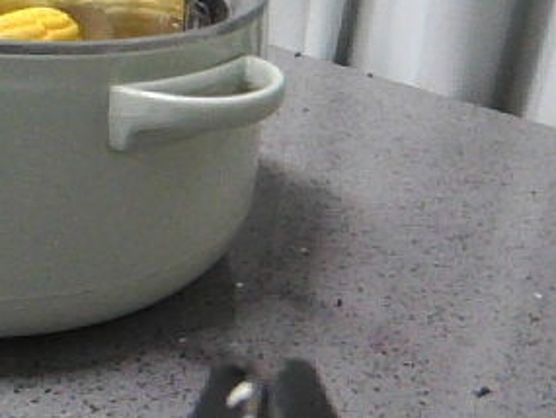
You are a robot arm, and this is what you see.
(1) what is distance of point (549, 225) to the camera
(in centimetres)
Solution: Close to 56.0 cm.
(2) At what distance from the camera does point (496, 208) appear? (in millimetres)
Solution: Roughly 572 mm.
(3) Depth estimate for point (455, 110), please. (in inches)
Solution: Maybe 28.0 in.
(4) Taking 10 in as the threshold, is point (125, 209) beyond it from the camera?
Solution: yes
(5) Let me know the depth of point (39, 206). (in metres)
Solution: The camera is 0.342 m from point (39, 206).
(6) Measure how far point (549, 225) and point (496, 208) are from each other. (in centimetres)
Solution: Best guess: 3.2 cm.
